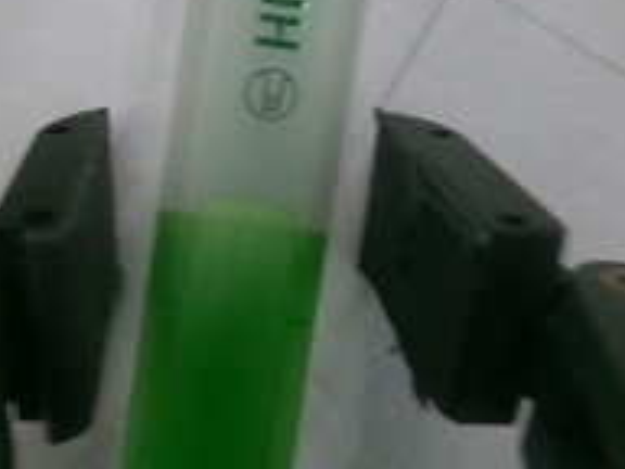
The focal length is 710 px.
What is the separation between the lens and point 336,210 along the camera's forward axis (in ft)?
0.357

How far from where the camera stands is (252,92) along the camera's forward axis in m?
0.093

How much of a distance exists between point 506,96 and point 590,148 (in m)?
0.015

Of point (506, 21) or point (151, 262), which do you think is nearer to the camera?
point (151, 262)

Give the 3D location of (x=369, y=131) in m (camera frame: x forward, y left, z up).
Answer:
(0.110, -0.008, 0.016)

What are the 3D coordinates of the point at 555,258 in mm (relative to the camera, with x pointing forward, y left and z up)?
(78, -25, -3)

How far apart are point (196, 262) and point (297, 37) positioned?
1.28 inches

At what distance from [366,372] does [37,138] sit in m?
0.059

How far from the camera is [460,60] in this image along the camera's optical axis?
0.113 metres

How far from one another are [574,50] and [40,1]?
0.082m

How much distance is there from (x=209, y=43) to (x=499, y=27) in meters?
0.047

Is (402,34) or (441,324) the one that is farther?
(402,34)

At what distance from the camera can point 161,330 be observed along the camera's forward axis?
3.60 inches

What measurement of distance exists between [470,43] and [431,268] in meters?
0.045

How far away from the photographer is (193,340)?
91mm

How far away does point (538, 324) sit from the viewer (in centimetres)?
8.1

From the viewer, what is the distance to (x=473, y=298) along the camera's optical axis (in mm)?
78

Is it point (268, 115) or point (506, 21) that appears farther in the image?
point (506, 21)

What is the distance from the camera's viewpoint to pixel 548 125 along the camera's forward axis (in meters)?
0.115

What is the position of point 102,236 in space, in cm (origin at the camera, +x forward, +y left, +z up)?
(8.9, 2.7, 0.0)

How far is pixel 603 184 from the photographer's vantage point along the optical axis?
0.381ft
